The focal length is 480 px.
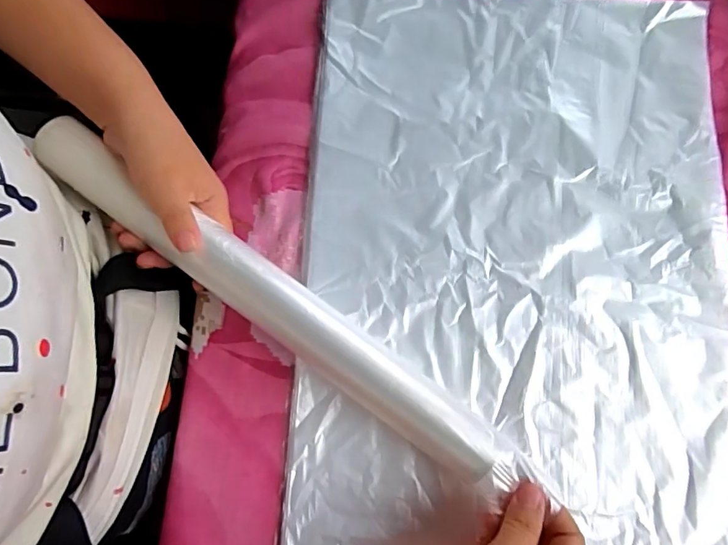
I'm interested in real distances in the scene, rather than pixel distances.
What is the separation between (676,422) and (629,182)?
17.5 centimetres

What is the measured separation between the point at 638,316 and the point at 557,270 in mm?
65

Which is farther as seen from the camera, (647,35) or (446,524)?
(647,35)

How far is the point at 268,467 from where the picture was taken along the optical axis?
32.4 centimetres

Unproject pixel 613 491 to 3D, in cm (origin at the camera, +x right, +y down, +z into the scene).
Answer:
(16.6, 14.7, 32.0)

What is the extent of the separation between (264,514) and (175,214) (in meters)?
0.205

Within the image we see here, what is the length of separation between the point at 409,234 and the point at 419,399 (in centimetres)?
12.4

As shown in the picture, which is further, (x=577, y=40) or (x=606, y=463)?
(x=577, y=40)

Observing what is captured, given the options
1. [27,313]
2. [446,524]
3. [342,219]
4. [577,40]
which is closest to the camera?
[27,313]

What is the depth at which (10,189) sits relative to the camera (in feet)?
0.728

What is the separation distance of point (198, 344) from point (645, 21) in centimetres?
43.3

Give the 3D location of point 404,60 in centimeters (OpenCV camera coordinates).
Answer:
(3.2, -17.1, 40.0)

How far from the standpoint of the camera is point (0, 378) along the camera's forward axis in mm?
205

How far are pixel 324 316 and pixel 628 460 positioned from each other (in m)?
0.228

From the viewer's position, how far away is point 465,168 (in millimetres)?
377

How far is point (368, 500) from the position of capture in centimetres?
31.8

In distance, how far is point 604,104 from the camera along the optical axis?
1.288 ft

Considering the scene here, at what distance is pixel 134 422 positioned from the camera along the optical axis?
30.8cm

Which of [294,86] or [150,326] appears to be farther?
[294,86]

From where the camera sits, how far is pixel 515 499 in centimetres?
28.3

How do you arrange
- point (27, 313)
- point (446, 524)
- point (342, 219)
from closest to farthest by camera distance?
point (27, 313) → point (446, 524) → point (342, 219)

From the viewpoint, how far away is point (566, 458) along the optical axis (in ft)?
1.070

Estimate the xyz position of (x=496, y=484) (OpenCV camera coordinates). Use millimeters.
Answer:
(80, 129, 290)
